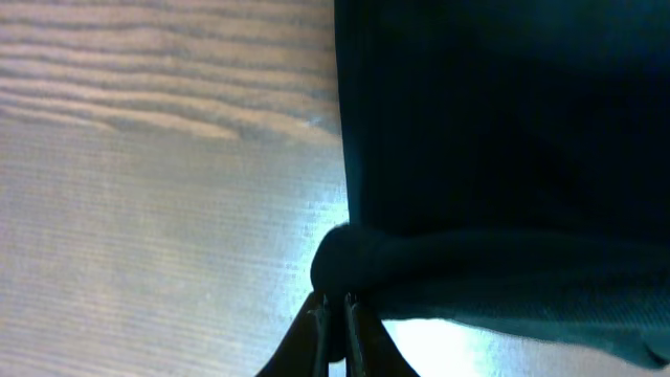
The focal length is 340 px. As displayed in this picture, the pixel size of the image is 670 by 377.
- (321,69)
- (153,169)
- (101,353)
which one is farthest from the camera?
(101,353)

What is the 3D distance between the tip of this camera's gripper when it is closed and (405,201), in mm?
96

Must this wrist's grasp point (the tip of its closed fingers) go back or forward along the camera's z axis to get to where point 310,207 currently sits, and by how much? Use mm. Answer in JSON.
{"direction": "forward", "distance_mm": 94}

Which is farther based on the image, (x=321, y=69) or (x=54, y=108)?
(x=54, y=108)

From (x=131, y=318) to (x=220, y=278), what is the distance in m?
0.075

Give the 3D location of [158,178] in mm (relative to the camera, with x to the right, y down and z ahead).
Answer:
(-105, -6, 199)

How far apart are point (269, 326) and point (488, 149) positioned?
16.3cm

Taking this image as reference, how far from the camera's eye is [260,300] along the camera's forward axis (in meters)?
0.207

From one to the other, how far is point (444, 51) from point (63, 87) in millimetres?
212

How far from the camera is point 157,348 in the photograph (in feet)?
0.746

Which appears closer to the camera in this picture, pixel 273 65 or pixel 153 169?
pixel 273 65

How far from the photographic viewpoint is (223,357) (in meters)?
0.221

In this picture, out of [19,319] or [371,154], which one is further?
[19,319]

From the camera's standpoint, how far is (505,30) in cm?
15.7

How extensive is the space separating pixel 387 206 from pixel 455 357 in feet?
0.328

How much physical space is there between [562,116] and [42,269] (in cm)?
32.6

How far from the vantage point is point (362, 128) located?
0.573ft

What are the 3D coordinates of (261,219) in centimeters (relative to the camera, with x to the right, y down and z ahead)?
(-4.4, 1.8, 19.5)

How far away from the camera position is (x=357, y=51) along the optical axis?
6.57 inches

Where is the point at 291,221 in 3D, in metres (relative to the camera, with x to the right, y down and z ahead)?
(-0.026, 0.019, 0.193)

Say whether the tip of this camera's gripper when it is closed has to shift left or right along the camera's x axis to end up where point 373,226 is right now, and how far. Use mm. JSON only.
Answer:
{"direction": "right", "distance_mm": 20}

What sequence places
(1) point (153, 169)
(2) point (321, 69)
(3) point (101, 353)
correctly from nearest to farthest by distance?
(2) point (321, 69) → (1) point (153, 169) → (3) point (101, 353)

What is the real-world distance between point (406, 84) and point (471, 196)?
67 millimetres

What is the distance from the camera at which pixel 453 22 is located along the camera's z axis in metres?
0.159

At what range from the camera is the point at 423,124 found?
0.173 m

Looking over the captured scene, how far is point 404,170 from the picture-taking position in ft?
0.584

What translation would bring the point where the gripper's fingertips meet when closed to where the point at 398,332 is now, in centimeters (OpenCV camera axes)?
(3.6, 5.0, 10.2)
